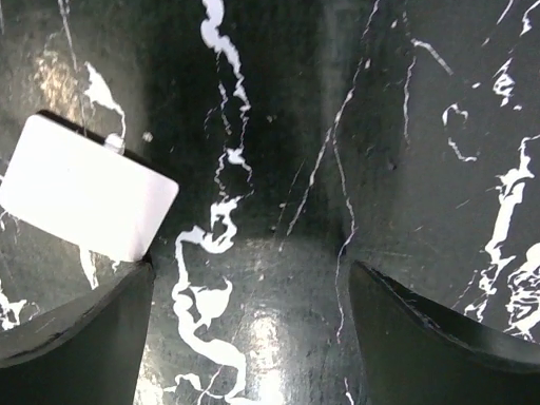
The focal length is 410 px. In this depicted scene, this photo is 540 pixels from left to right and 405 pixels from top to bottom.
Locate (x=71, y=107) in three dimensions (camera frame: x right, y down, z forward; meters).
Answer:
(-0.060, -0.029, 0.123)

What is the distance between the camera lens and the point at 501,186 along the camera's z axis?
0.151 metres

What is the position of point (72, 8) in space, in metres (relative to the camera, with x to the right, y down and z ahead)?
(-0.054, -0.053, 0.112)

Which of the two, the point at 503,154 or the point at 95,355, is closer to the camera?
the point at 95,355

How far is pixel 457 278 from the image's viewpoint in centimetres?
16.8

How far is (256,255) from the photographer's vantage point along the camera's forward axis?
153mm

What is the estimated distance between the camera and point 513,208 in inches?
6.13

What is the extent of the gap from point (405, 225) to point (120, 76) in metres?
0.109

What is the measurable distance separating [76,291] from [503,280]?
0.170 m

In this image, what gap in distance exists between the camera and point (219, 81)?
0.125m

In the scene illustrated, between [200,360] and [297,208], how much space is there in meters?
0.080

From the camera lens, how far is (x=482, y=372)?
6.3 cm

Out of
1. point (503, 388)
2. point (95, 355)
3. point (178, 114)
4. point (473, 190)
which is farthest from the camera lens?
point (473, 190)

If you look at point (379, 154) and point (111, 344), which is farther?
point (379, 154)

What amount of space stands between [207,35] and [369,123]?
0.057 m

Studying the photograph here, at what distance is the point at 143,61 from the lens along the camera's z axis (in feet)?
0.394

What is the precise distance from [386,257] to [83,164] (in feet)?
0.371

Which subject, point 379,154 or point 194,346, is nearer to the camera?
point 379,154

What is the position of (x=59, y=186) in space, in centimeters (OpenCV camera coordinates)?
(-6.8, -0.5, 13.2)

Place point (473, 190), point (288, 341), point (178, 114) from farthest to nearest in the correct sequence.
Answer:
point (288, 341), point (473, 190), point (178, 114)

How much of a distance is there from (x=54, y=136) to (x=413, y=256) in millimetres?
134

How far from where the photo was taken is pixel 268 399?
187 millimetres

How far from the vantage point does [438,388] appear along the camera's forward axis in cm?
7.9
